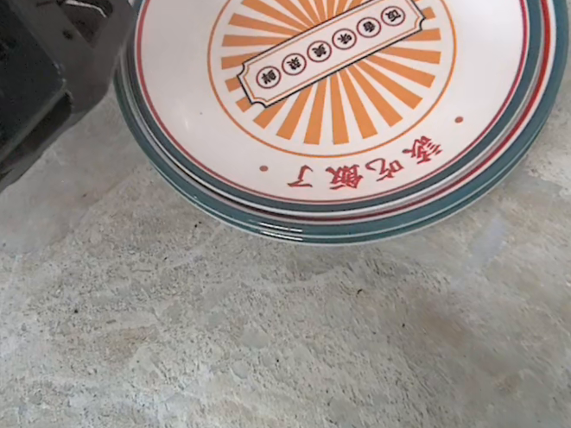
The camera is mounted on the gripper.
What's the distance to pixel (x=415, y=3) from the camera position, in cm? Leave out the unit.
26.7

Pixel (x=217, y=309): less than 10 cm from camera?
Nope.

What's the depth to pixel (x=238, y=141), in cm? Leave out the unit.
24.9

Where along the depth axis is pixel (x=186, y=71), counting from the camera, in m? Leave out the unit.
0.268

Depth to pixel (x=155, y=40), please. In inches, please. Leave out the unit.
10.7

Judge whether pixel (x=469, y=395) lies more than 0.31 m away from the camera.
Nope.

